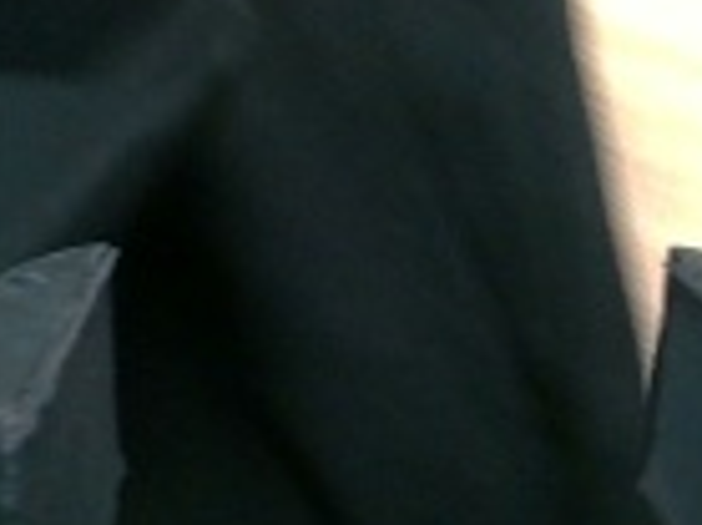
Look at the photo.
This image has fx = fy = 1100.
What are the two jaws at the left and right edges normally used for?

They are used to grip and hold objects.

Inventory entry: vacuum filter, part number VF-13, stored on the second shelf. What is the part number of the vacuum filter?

VF-13

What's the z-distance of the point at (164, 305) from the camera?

175 millimetres

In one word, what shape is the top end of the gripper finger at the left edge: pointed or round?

Pointed

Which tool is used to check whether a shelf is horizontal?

A spirit level

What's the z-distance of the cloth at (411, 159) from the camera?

188 millimetres

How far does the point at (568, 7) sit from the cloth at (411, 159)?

42 millimetres

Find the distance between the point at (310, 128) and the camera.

184 millimetres

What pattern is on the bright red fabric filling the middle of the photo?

The fabric is black, not red

